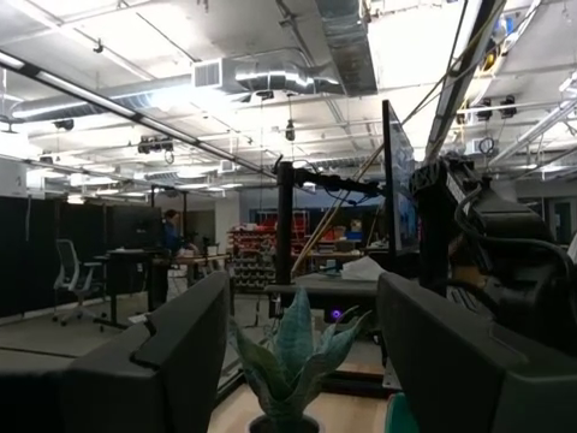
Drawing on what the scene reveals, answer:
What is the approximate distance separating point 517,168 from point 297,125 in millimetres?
2966

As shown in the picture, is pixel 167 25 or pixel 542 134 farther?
pixel 542 134

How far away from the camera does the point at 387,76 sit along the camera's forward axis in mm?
4038

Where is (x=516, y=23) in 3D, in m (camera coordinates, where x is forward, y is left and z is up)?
(3.092, -1.760, 1.495)

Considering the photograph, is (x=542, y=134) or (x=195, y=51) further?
(x=542, y=134)

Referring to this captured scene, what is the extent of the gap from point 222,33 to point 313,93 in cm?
101.0

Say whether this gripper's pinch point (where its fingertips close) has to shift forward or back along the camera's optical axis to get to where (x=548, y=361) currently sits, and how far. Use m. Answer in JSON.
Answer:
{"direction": "back", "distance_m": 0.049}

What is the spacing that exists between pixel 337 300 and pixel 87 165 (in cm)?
546.5

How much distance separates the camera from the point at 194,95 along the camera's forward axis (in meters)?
3.811

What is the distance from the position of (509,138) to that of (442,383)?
19.702 ft

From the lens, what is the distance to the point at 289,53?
12.209ft

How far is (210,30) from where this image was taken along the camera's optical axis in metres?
3.331

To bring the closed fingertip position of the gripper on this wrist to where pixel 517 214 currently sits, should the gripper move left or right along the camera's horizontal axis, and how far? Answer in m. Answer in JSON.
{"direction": "right", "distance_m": 0.228}

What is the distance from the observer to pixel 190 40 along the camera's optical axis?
3.443 meters

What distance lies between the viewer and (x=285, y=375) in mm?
470

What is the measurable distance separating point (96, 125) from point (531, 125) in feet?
18.331

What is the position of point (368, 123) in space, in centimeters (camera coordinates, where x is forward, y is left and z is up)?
(530.8, -106.7, 125.3)

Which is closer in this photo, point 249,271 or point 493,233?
point 493,233

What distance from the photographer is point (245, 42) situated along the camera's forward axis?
11.565 feet

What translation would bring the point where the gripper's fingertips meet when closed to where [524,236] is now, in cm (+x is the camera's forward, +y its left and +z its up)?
(27.4, -22.3, 0.1)

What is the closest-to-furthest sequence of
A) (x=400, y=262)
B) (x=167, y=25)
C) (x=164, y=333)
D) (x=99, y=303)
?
(x=164, y=333) < (x=400, y=262) < (x=167, y=25) < (x=99, y=303)

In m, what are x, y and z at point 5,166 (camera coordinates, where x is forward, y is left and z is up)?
(4.557, 3.466, 0.611)

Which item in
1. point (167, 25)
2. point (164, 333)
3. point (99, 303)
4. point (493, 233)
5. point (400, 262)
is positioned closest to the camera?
point (164, 333)

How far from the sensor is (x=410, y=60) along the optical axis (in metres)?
3.780

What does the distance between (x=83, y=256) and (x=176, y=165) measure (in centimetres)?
181.2

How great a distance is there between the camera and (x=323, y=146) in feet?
18.325

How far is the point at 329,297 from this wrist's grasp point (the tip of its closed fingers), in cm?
98.8
